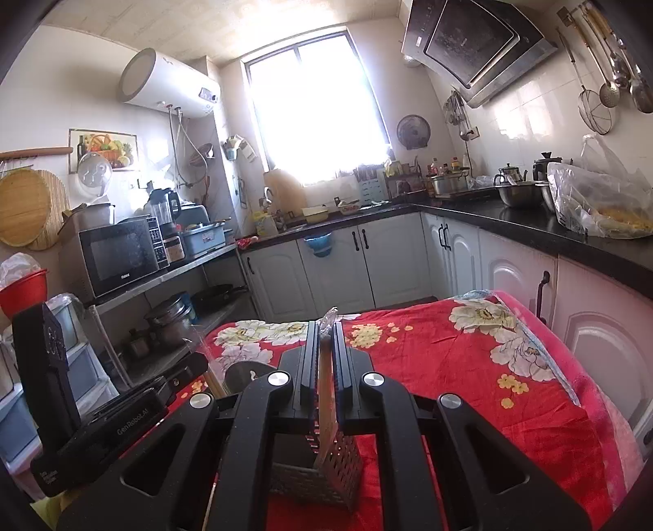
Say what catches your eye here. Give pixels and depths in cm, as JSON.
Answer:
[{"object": "perforated metal holder", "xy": [343, 466], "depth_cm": 16.4}]

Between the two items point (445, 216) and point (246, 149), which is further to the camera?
point (246, 149)

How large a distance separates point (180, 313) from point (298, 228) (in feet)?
3.587

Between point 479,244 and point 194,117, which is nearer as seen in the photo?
point 479,244

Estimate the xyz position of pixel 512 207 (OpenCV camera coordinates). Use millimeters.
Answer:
(563, -182, 582)

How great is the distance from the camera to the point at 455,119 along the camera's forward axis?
1488mm

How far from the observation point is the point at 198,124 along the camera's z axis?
171.9cm

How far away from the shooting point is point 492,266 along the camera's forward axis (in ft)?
2.065

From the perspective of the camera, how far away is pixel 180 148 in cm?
157.3

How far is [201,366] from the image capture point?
17.5 centimetres

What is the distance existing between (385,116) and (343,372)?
7.366 feet

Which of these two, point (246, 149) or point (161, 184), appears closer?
point (161, 184)

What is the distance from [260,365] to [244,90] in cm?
262.6

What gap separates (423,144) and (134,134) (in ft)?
7.293

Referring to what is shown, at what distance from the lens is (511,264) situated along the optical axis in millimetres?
504

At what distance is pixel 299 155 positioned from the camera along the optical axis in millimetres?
2096

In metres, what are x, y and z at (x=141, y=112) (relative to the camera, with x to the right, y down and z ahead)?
(-1.341, -1.143, 1.186)

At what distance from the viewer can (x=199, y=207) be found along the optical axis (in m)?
1.604
